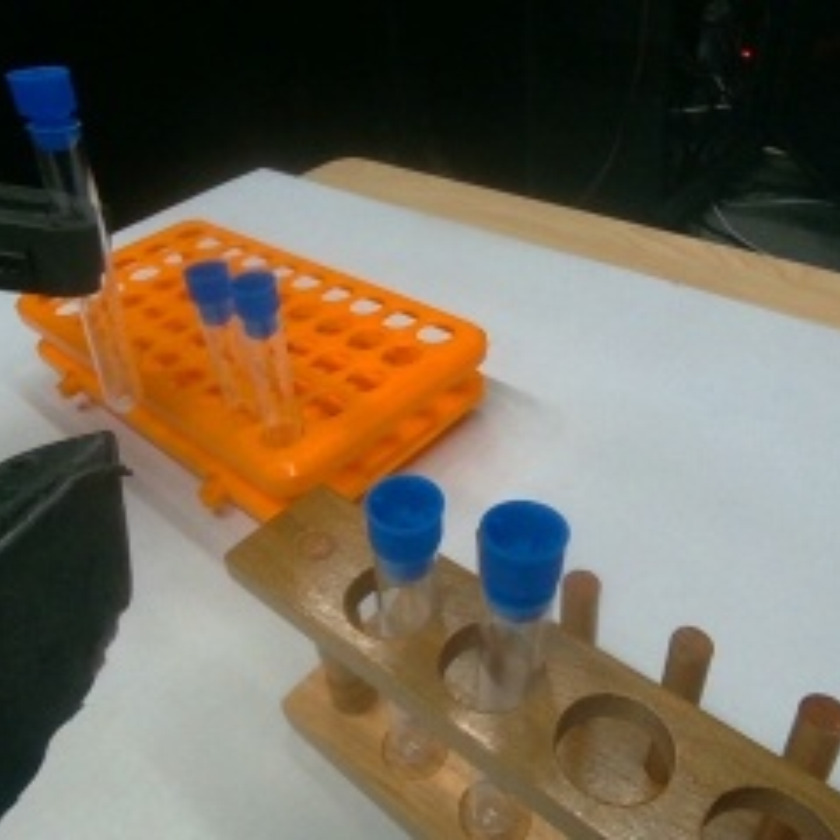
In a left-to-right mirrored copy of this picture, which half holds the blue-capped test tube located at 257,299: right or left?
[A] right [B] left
[A] right
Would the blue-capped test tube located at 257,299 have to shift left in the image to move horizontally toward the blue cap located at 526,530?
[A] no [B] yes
[A] no
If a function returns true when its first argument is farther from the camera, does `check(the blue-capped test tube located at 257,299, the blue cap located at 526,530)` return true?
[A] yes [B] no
[A] yes
